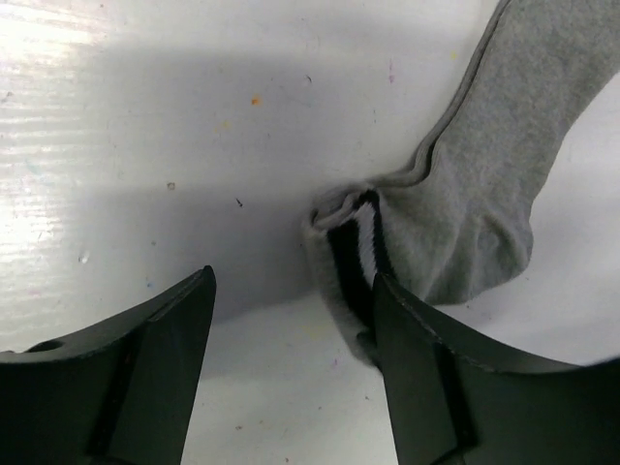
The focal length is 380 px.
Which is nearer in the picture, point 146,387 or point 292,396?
point 146,387

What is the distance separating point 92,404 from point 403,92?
0.495ft

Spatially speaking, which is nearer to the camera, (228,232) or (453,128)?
(228,232)

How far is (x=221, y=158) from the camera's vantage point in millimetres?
141

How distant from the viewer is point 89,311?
0.142 metres

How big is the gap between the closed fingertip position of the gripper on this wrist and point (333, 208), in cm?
3.8

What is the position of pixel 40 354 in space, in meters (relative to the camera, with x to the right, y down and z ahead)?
(-0.048, 0.021, 0.067)

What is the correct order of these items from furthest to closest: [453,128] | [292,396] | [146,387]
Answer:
[292,396]
[453,128]
[146,387]

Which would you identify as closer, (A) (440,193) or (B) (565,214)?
(A) (440,193)

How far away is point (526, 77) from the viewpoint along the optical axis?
0.180 meters

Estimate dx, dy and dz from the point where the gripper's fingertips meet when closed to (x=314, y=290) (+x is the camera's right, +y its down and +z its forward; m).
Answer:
(0.009, 0.008, 0.028)

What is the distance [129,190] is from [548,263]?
24.1cm

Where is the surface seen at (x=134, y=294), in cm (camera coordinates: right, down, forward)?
(-6.8, 2.3, 14.6)

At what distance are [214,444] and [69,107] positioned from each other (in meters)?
0.163

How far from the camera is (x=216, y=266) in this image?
0.155 metres

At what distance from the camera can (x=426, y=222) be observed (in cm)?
17.4

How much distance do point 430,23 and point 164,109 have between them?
111 mm

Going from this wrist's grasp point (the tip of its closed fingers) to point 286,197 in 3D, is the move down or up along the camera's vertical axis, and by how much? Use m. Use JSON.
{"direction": "up", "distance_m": 0.033}

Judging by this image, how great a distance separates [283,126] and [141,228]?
0.065 m

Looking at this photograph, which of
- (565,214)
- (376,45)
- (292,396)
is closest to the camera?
(376,45)

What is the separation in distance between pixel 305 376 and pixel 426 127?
0.442ft

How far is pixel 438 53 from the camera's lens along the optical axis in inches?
6.25

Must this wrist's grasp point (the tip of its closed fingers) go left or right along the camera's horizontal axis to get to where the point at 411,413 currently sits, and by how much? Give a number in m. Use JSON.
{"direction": "right", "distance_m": 0.032}

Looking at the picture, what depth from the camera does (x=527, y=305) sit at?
9.59 inches

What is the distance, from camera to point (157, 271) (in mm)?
147

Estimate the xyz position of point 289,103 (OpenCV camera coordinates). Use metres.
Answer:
(-0.007, -0.050, 0.143)

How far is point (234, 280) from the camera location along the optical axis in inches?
6.31
